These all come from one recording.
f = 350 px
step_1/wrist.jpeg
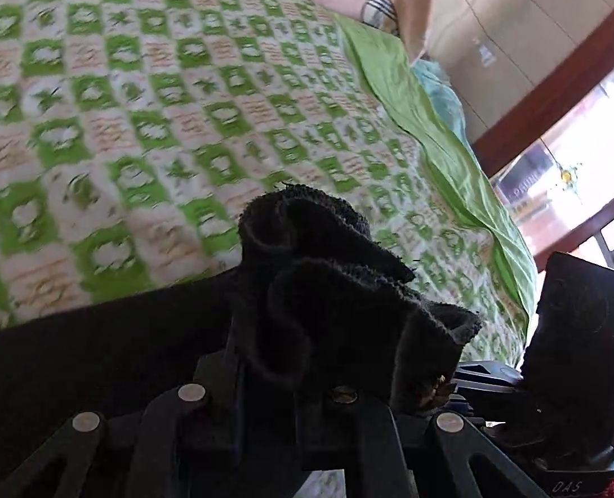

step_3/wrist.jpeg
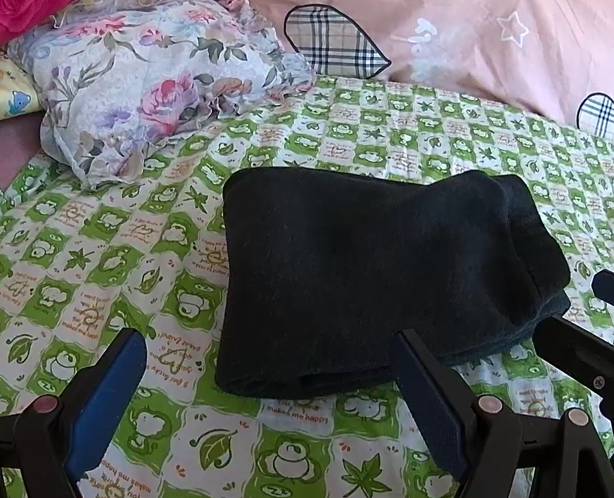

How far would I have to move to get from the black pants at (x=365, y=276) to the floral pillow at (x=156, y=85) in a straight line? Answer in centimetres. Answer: 33.8 centimeters
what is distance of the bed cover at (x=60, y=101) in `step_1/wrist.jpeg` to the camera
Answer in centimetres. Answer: 18.8 centimeters
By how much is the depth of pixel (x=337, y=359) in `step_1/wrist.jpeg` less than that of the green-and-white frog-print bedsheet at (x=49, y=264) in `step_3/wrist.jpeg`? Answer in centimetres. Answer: 13.4 centimeters
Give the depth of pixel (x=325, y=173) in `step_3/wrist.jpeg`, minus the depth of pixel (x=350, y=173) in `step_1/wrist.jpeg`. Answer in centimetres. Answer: -12.3 centimeters
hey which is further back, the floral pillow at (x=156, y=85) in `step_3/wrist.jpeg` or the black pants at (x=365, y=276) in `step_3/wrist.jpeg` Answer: The floral pillow
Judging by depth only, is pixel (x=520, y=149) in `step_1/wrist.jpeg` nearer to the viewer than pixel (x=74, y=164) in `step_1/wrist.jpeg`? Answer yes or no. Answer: No
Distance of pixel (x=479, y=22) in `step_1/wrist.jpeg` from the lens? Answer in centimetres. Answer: 127.9 centimeters
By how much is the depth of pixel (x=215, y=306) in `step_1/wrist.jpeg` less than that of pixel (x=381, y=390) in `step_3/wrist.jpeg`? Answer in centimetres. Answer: 2.9 centimeters
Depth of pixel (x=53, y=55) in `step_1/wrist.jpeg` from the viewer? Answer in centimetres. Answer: 19.2 centimeters
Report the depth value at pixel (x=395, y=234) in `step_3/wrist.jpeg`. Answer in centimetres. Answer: 20.2 centimeters
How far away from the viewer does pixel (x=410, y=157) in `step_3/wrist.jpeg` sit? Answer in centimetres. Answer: 39.0 centimeters
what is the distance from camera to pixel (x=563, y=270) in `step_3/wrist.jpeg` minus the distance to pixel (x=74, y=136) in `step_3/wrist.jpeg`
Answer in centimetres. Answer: -12.0 centimeters
